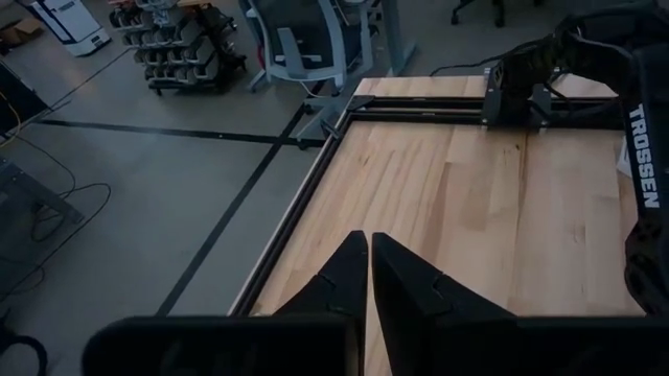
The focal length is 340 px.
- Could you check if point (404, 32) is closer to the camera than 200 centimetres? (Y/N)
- N
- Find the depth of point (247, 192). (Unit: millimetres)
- 2071 millimetres
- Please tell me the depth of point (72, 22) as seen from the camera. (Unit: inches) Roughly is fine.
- 184 inches
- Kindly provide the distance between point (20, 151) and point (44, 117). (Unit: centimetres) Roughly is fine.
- 67 centimetres
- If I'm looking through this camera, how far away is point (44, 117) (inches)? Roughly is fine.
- 149 inches
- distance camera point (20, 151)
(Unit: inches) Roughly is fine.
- 130 inches
